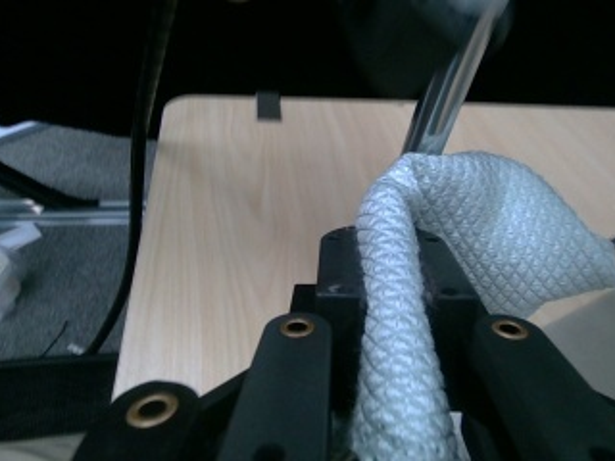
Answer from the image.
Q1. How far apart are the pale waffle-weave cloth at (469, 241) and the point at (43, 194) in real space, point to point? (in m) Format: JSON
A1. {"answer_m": 1.207}

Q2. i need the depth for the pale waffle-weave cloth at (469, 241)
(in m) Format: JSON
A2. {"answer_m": 0.106}

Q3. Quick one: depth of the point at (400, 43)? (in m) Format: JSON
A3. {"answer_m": 0.078}

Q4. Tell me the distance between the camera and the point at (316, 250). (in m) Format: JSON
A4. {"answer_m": 0.260}

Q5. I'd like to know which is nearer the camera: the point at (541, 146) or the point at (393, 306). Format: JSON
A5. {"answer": "point at (393, 306)"}

